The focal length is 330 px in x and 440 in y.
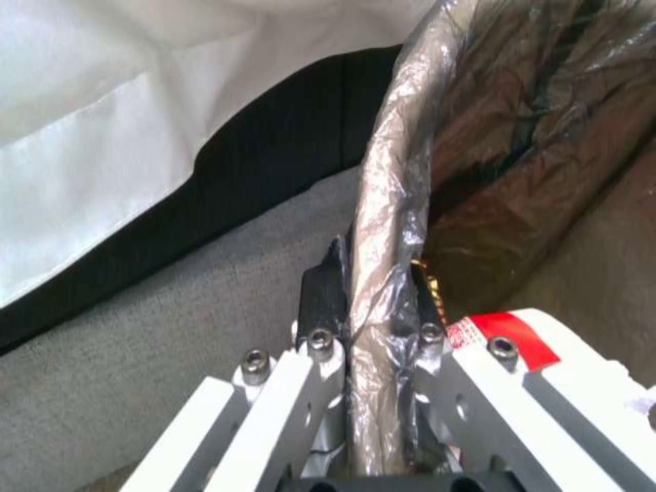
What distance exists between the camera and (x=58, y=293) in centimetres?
20.1

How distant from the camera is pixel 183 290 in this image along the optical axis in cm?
24.1

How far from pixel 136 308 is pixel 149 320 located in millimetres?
14

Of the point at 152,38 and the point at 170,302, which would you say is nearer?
the point at 152,38

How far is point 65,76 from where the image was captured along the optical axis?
0.12 metres

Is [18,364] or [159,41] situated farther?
[18,364]

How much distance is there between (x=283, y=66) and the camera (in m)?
0.18

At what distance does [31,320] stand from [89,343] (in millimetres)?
33

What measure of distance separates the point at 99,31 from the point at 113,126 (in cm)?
2.7

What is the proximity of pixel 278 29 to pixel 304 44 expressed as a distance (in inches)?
0.69

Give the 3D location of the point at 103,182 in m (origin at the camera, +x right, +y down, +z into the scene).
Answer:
(-0.095, -0.021, 0.141)

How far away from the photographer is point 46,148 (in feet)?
0.41

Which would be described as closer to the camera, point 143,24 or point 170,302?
point 143,24

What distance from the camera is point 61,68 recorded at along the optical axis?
0.383ft

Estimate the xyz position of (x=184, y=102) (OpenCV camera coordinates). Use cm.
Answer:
(-6.4, -4.9, 15.0)

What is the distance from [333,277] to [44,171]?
0.381ft

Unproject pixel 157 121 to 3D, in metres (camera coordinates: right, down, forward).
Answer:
(-0.073, -0.041, 0.143)

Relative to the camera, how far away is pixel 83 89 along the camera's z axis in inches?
4.84

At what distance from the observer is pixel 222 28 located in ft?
0.48

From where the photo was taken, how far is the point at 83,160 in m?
0.13

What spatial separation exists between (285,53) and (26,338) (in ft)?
0.69
